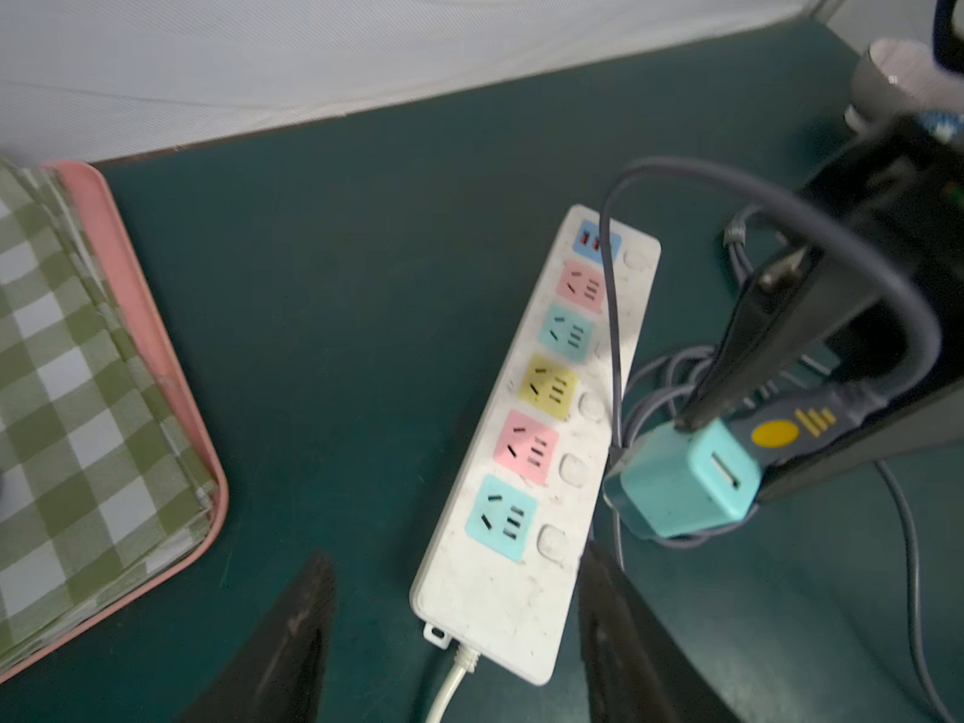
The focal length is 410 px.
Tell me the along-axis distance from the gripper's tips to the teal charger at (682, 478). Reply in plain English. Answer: Moving straight along its axis, the tool tip reaches the level of the teal charger at (682, 478) after 4.3 centimetres.
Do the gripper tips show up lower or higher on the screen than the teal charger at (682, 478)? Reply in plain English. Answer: In the picture, the gripper tips appear lower than the teal charger at (682, 478).
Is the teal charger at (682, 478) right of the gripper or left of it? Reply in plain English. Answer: With the gripper as reference, the teal charger at (682, 478) sits to the right.
